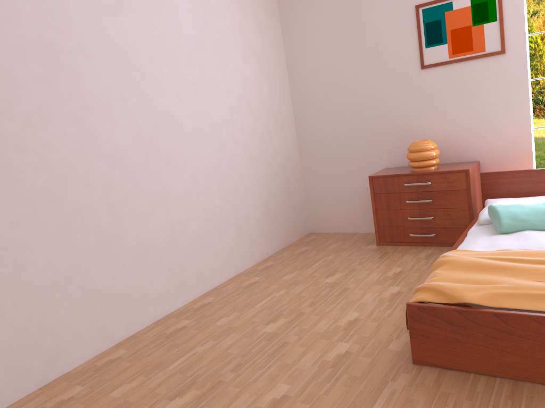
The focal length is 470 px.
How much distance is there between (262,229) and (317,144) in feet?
3.53

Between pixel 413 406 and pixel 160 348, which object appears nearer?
pixel 413 406

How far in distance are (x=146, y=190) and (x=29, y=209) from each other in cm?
80

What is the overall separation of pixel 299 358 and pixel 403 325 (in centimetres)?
62

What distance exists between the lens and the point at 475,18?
12.1ft

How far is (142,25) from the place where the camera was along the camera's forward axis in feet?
10.4

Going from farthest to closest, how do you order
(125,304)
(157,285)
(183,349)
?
(157,285)
(125,304)
(183,349)

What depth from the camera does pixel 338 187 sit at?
4.66 metres

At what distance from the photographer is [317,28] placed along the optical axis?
4412mm

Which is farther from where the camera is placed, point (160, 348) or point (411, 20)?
point (411, 20)

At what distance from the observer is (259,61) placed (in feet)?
14.1

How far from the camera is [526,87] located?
3609mm

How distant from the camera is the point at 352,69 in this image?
432 cm

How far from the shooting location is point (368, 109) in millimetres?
4324

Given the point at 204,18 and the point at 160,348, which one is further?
the point at 204,18

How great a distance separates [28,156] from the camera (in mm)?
2488

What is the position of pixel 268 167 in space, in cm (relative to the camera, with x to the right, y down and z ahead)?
(-4, -34, 435)

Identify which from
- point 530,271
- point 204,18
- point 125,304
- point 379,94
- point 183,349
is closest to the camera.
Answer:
point 530,271

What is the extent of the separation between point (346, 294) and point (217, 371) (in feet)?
3.62

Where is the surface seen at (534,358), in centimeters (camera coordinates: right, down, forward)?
(104, 62, 189)

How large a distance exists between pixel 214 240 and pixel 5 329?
1.63 metres

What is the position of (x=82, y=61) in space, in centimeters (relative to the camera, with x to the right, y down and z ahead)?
(-112, -84, 278)

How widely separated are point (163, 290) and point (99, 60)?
5.07 feet
